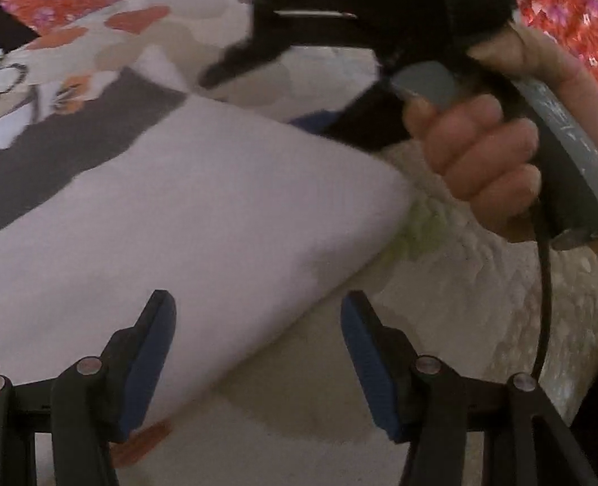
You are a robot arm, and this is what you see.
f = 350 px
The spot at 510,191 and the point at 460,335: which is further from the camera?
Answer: The point at 460,335
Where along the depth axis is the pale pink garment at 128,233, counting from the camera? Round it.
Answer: 16 cm
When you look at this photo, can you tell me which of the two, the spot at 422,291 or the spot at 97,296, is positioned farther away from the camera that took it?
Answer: The spot at 422,291
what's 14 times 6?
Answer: It's 84
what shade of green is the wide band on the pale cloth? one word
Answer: Grey
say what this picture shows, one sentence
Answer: A pale piece of fabric lies on a patterned cover while a hand holds a dark gripper-like device over it.
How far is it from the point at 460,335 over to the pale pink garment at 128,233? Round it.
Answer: 18 cm
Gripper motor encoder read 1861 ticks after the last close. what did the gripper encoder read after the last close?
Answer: It read 1861 ticks.
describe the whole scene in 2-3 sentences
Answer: A pale cloth is spread out on a patterned, textured cover. At the upper right, a hand grips a dark device with a cable hanging from it. Two gripper fingers with blue inner pads poke in from the bottom edge.
